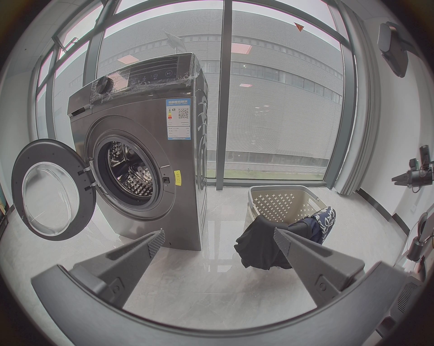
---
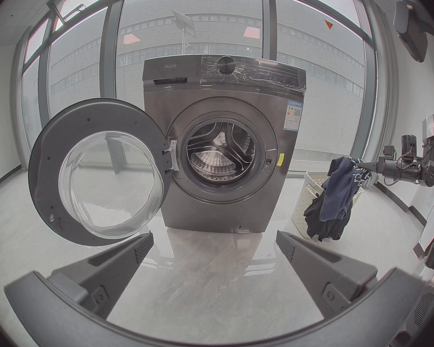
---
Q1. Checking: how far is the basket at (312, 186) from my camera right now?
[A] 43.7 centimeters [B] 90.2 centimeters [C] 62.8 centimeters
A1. [C] 62.8 centimeters

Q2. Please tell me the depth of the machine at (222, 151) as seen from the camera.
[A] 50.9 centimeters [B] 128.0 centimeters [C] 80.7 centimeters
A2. [C] 80.7 centimeters

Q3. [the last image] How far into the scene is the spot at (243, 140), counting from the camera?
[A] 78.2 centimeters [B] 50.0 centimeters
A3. [A] 78.2 centimeters

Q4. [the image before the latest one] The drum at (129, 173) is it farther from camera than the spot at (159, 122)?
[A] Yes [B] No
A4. [A] Yes

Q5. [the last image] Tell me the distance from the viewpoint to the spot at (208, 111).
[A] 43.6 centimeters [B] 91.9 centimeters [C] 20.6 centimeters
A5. [A] 43.6 centimeters

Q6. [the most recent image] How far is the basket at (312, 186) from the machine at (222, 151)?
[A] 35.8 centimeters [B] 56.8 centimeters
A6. [B] 56.8 centimeters

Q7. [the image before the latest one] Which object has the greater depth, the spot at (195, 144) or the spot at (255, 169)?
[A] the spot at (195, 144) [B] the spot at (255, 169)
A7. [B] the spot at (255, 169)

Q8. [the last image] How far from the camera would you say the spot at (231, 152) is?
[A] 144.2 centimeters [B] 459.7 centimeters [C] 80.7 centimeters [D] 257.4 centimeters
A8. [C] 80.7 centimeters

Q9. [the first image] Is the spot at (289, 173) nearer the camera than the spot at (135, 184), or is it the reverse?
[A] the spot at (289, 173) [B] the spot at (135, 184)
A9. [B] the spot at (135, 184)

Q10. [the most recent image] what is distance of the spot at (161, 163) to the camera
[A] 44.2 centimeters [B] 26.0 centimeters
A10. [A] 44.2 centimeters

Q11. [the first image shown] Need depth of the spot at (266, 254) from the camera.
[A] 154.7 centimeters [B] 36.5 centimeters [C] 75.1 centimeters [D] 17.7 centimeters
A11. [B] 36.5 centimeters

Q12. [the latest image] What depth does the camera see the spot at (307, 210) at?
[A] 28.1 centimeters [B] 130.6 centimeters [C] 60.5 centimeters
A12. [C] 60.5 centimeters

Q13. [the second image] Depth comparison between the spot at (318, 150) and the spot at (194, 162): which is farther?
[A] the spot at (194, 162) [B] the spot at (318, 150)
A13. [B] the spot at (318, 150)

